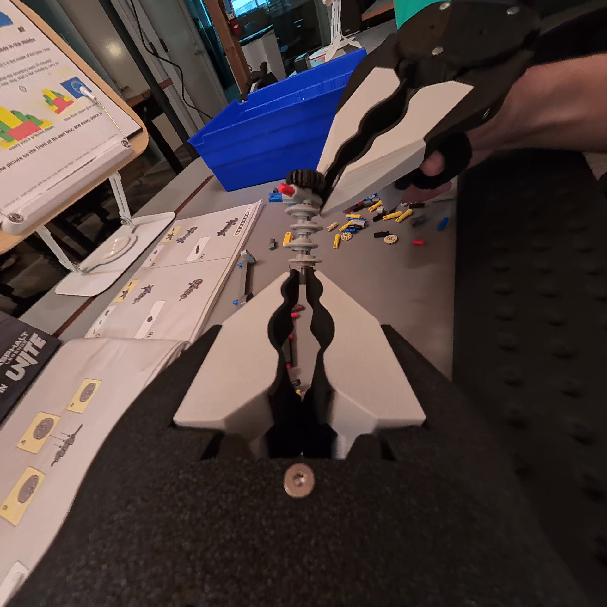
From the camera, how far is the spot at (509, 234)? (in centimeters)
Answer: 20.1
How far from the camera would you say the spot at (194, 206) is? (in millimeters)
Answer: 518
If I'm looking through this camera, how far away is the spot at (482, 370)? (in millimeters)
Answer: 149
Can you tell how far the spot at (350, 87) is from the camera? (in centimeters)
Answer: 16.2
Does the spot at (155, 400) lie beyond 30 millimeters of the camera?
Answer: yes
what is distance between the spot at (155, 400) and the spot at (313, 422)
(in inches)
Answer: 5.3
